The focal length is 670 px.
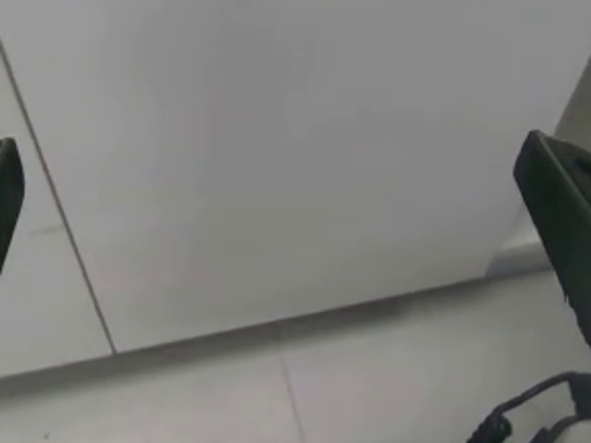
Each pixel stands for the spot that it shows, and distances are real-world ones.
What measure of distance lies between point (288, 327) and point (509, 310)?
262 mm

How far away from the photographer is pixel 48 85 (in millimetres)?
370

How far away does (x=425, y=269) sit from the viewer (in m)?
0.70

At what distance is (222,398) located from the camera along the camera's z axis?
73.8 centimetres

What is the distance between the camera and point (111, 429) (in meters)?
0.71

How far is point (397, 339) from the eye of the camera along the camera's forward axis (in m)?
0.79

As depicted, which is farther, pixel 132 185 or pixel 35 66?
pixel 132 185

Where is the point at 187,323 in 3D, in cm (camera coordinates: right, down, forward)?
(-10.6, 9.7, 64.7)

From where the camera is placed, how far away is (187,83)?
0.40 m

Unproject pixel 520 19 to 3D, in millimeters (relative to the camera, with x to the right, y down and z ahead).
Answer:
(144, -132, 447)

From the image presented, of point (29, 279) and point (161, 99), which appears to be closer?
point (161, 99)

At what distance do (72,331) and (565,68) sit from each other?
46.1 centimetres

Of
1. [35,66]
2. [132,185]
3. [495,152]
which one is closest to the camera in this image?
[35,66]

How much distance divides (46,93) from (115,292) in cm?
23.8

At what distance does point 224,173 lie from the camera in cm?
48.2

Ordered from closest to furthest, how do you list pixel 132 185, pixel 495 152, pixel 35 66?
pixel 35 66 < pixel 132 185 < pixel 495 152

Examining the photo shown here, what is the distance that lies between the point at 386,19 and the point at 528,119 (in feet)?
0.61

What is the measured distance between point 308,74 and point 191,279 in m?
0.24

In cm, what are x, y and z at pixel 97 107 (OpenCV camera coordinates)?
(-12.0, -6.9, 39.3)

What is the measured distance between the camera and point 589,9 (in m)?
0.46

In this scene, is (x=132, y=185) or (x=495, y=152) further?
(x=495, y=152)

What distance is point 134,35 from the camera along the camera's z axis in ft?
1.18

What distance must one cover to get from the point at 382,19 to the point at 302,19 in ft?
0.17
